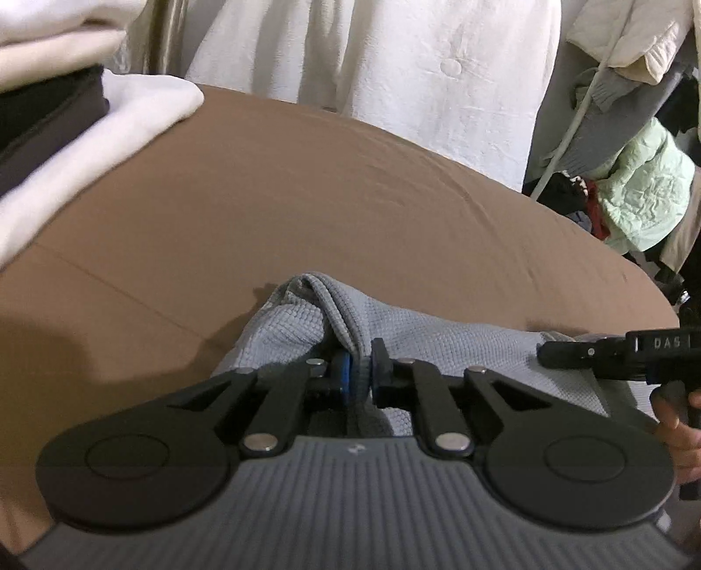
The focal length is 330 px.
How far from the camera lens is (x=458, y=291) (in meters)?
0.253

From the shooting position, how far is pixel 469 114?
1.943ft

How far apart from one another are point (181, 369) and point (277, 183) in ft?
0.618

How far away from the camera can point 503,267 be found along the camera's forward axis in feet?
0.978

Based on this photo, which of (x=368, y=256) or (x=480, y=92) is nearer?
(x=368, y=256)

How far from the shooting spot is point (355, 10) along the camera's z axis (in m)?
0.456

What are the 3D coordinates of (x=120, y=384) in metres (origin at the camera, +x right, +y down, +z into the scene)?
(-0.112, 0.047, 0.124)

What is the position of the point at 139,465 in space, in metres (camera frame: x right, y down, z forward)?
(-0.044, 0.036, 0.049)

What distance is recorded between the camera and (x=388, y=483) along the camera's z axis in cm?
5.3

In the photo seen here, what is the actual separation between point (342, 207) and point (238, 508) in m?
0.258

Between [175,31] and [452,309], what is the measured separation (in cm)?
112.2

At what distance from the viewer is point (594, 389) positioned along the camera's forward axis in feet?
0.604

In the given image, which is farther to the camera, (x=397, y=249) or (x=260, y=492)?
(x=397, y=249)

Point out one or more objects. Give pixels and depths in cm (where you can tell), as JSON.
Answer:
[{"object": "pale green jacket", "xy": [644, 189]}, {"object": "grey waffle-knit garment", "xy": [460, 347]}, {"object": "brown bed sheet", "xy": [285, 197], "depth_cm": 26.6}]

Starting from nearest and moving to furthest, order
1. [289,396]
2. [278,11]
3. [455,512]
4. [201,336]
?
1. [455,512]
2. [289,396]
3. [201,336]
4. [278,11]

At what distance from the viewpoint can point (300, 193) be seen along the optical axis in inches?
10.89

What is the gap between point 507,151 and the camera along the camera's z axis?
0.645 metres

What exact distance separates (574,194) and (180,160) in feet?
3.323
